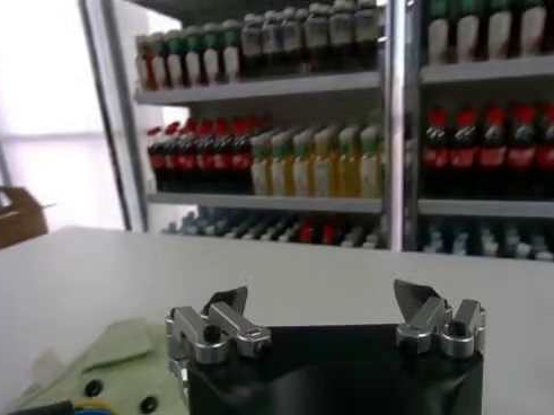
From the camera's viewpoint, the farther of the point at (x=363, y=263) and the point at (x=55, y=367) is the point at (x=363, y=263).
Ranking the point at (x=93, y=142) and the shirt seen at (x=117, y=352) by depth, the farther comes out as the point at (x=93, y=142).
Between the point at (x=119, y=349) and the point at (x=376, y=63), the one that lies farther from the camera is the point at (x=376, y=63).
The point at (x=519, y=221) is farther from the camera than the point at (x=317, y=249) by 0.504 meters.
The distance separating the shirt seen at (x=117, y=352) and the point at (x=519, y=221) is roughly 1.158 meters.
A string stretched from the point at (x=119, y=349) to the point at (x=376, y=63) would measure 0.947 meters.
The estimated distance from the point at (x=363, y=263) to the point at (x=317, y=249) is 0.089 meters.
